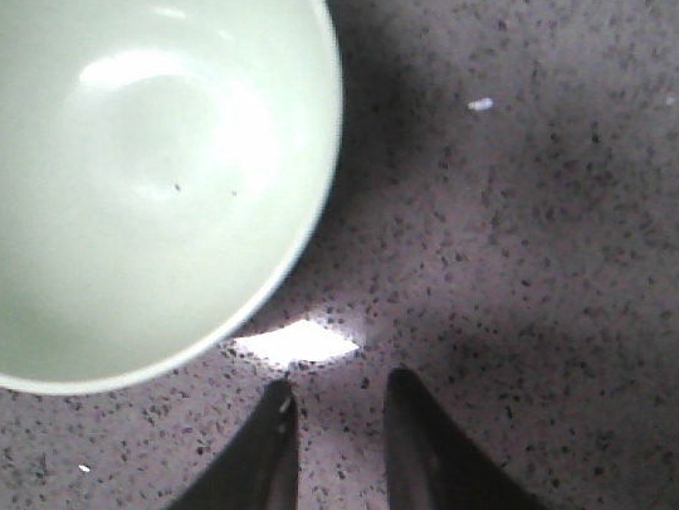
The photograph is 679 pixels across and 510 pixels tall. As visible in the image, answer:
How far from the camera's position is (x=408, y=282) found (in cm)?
18.9

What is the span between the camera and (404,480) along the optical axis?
93 millimetres

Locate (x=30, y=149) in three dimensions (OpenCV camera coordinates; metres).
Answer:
(-0.095, -0.033, 0.192)

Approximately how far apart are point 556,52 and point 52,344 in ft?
0.538

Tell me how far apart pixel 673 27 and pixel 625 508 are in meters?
0.138

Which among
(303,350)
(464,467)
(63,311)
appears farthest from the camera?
(303,350)

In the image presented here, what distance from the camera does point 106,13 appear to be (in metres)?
0.188

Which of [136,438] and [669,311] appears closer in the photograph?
[669,311]

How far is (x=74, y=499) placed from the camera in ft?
0.664

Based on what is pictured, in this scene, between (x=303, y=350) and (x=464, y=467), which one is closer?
(x=464, y=467)

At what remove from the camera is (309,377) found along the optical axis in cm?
19.2

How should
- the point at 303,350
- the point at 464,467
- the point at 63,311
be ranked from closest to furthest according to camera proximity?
the point at 464,467
the point at 63,311
the point at 303,350

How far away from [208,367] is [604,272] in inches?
4.86

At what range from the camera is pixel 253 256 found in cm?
17.2

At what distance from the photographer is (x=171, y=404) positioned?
198mm

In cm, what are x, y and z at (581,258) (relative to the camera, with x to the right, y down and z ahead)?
(7.1, 0.1, 18.2)

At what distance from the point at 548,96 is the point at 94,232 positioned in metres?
0.143

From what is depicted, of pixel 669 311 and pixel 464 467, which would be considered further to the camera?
pixel 669 311

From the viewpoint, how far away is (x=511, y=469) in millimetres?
182

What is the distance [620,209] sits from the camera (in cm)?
18.1

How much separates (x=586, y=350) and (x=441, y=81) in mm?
91

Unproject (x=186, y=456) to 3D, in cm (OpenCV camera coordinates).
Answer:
(-4.8, 6.4, 19.7)
